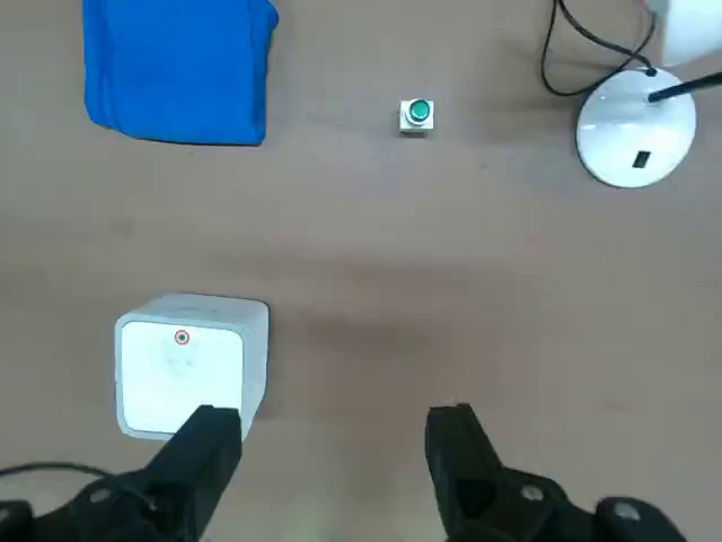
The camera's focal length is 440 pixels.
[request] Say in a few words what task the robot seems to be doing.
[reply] Possibly pressing a button
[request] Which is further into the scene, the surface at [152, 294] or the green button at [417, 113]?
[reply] surface at [152, 294]
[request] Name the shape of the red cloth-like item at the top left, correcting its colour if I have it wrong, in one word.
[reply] Blue
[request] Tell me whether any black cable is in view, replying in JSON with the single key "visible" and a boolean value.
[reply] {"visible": true}
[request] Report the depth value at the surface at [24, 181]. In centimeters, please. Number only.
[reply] 55.5
